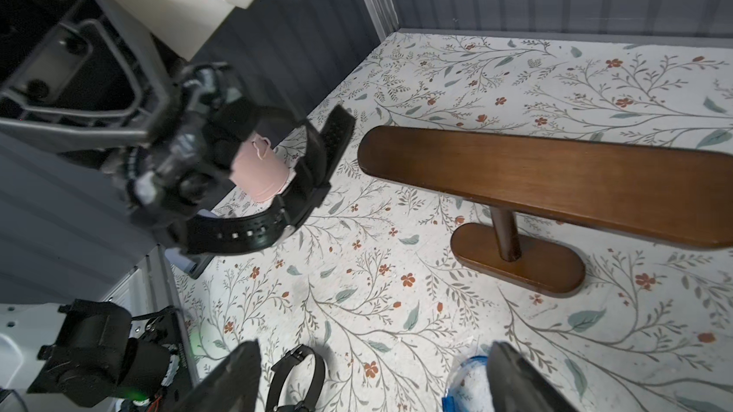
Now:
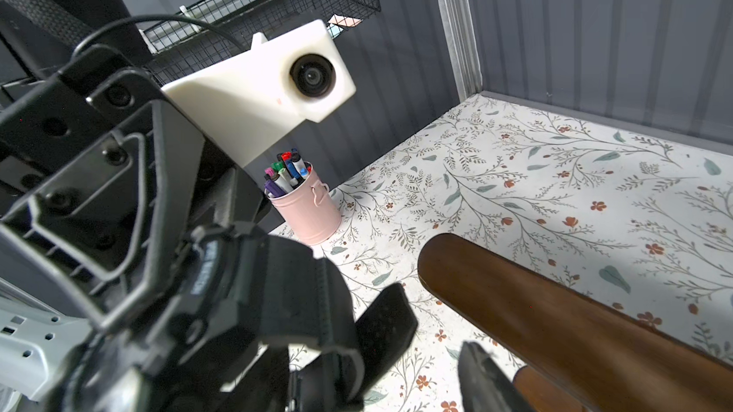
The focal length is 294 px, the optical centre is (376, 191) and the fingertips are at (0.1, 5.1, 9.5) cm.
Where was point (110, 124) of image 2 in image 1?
[54, 18]
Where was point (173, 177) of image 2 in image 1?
[144, 44]
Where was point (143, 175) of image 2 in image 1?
[115, 48]
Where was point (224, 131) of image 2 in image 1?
[161, 27]
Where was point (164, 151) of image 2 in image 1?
[125, 26]
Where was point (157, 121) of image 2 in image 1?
[104, 5]
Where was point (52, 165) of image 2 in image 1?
[7, 64]
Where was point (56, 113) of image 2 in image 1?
out of view
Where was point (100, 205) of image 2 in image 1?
[78, 88]
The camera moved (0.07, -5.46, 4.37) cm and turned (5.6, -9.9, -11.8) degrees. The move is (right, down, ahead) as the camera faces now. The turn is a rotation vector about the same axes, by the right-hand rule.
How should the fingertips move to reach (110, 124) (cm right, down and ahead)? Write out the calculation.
In image 1: (54, 18)
Lens distortion: small
Corrected for the turn = (54, 18) rotated by (-5.6, 9.9, 11.8) degrees = (191, 30)
Disparity in y = 30 - 124 = -94 px
Pixels from centre = 30 - 191 = -161 px
Depth = (focal length * move down - pixels from centre * move ahead) / disparity = (294 * (-5.46) - (-161) * 4.37) / (-94) = (-1605.24 - (-703.57)) / (-94) = -901.67 / (-94) = 9.6 cm
Right of the camera ≈ -8.7 cm
Down from the camera ≈ -2.0 cm
From the fingertips = (right, down, depth) - fingertips = (-8.7, -2.0, 9.6) - (0.1, 5.1, 9.5) = (-8.8, -7.1, 0.1) cm
Between the fingers? no
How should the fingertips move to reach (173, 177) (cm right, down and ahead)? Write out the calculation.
In image 1: (144, 44)
Lens distortion: small
Corrected for the turn = (144, 44) rotated by (-5.6, 9.9, 11.8) degrees = (251, 58)
Disparity in y = 58 - 177 = -119 px
Pixels from centre = 58 - 191 = -133 px
Depth = (focal length * move down - pixels from centre * move ahead) / disparity = (294 * (-5.46) - (-133) * 4.37) / (-119) = (-1605.24 - (-581.21)) / (-119) = -1024.03 / (-119) = 8.6 cm
Right of the camera = (x - centre x) * depth / focal length = (173 - 376) * 8.6 / 294 = -5.9 cm
Down from the camera = (y - centre y) * depth / focal length = (177 - 191) * 8.6 / 294 = -0.4 cm
From the fingertips = (right, down, depth) - fingertips = (-5.9, -0.4, 8.6) - (0.1, 5.1, 9.5) = (-6.0, -5.5, -0.9) cm
Between the fingers? no
